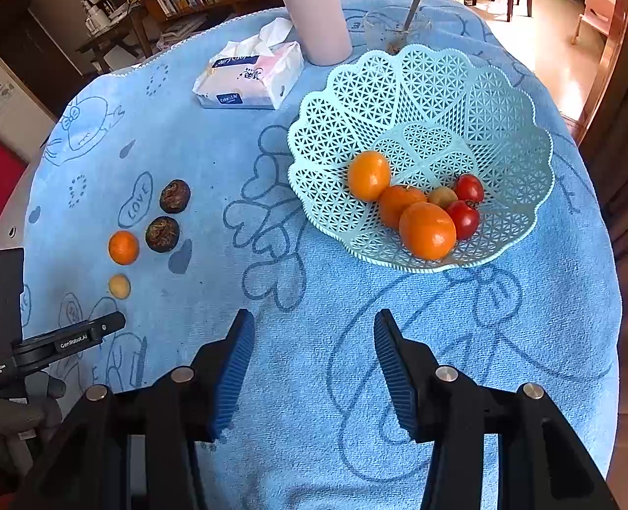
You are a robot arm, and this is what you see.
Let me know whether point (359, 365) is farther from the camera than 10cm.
Yes

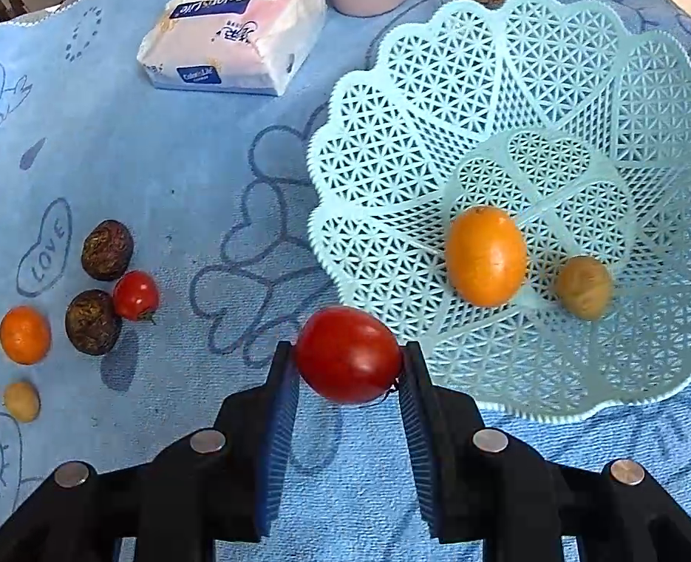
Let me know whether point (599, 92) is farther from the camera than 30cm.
No

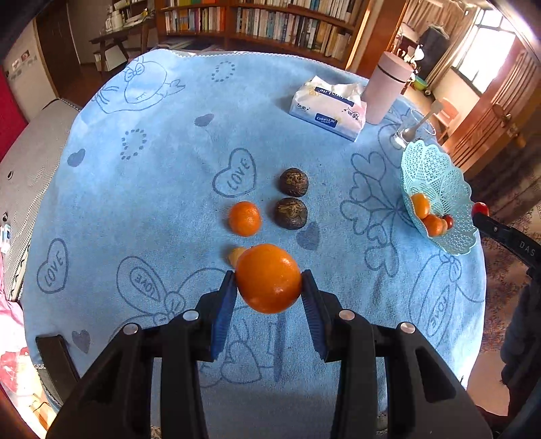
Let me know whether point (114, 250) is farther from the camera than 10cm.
Yes

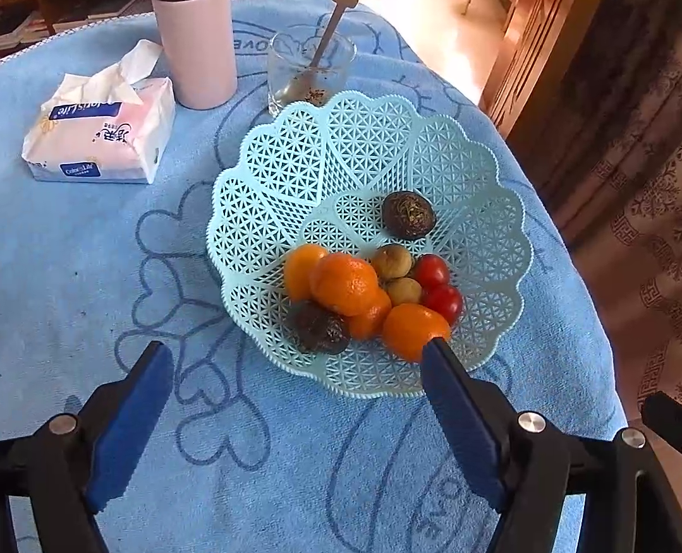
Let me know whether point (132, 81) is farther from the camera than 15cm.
Yes

